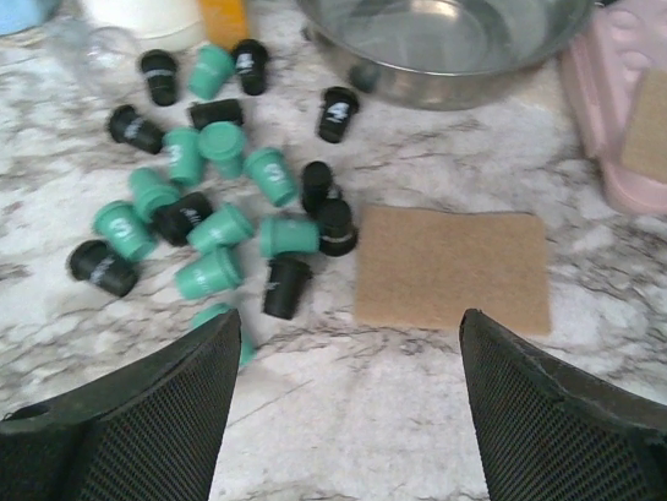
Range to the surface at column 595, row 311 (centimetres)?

35.9 cm

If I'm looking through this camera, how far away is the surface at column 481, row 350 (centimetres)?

12.2 cm

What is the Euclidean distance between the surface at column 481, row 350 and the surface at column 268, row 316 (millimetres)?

262 mm

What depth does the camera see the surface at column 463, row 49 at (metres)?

0.490 m

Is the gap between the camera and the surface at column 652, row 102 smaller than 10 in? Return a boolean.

False

